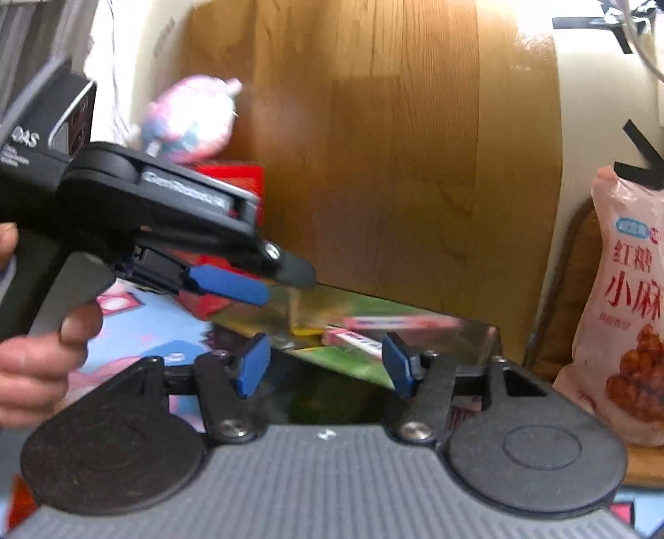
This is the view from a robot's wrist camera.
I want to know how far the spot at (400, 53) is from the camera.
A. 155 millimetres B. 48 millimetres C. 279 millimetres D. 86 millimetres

C

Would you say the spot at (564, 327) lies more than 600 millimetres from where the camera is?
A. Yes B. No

B

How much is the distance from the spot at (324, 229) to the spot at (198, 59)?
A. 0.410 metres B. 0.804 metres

A

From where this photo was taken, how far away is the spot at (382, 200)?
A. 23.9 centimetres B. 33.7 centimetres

B

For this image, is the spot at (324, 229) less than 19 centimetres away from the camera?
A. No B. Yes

A

